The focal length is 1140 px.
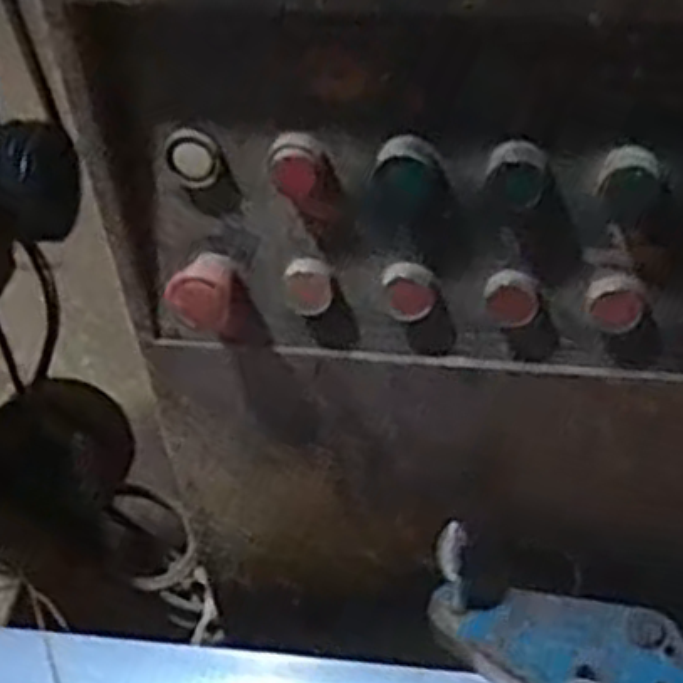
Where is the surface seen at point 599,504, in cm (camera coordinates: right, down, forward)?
(16.0, 10.1, 68.9)

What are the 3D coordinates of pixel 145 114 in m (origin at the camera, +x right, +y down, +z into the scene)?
(-0.097, -0.112, 0.584)

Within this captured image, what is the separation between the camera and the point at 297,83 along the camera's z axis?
0.551 meters

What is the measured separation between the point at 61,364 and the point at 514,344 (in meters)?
0.957

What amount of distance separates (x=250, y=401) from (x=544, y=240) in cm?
22.0

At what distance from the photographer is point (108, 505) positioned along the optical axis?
4.198 feet

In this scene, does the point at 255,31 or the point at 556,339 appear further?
the point at 556,339

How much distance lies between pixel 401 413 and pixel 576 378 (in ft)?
0.363

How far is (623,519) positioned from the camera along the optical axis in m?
0.693

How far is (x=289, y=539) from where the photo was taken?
782 mm

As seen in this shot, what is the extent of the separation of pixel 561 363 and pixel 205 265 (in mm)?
200

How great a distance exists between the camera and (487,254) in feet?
1.941

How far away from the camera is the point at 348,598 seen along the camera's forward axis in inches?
32.05

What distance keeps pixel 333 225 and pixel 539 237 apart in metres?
0.108

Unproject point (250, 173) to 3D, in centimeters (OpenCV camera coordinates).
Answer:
(-4.6, -8.5, 59.8)

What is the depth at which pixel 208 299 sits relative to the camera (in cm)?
61.5

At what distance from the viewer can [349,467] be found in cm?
72.4

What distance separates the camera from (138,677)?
0.741 m

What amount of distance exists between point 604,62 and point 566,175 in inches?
2.49
